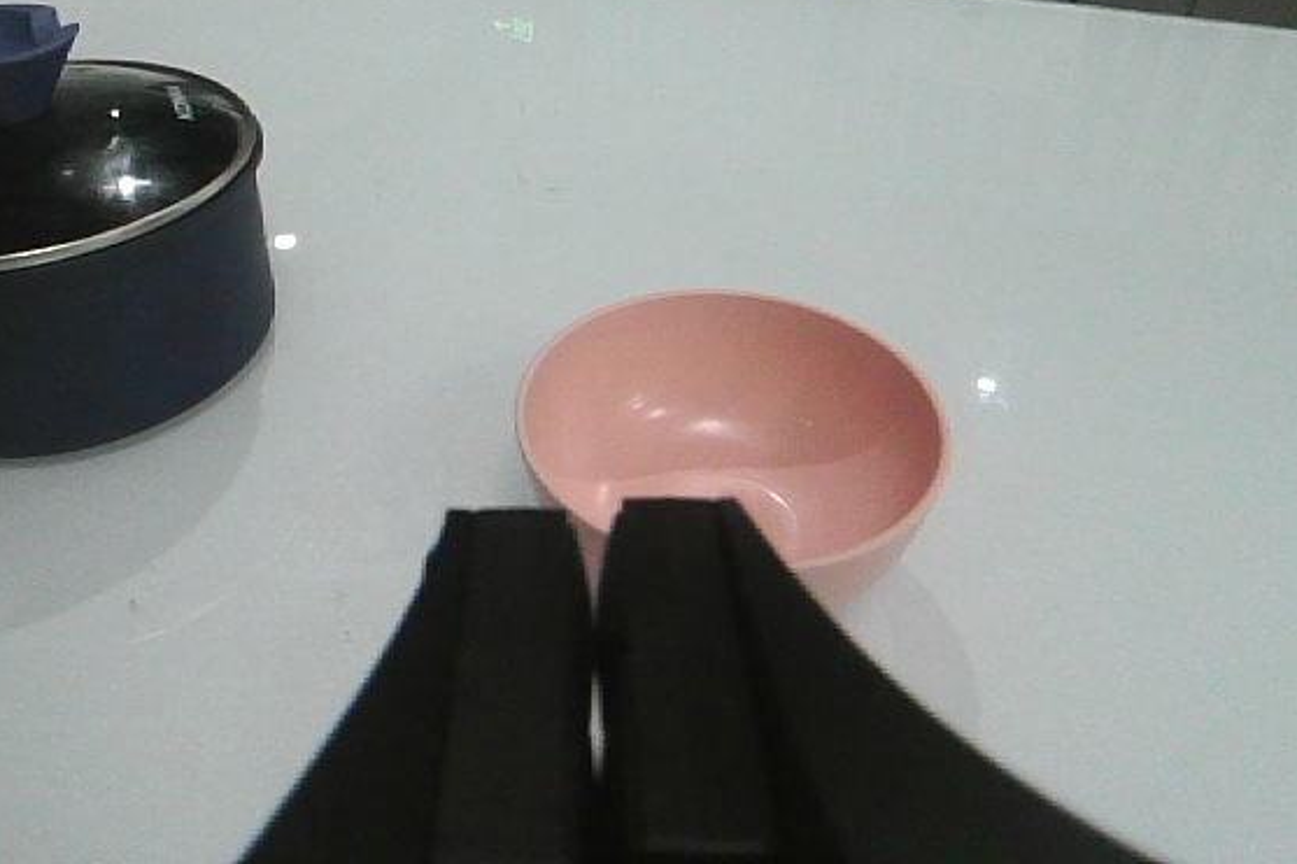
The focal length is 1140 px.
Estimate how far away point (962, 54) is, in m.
0.741
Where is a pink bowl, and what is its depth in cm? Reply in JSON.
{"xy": [734, 420], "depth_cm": 41.4}
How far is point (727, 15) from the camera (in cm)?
80.8
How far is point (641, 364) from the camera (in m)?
0.409
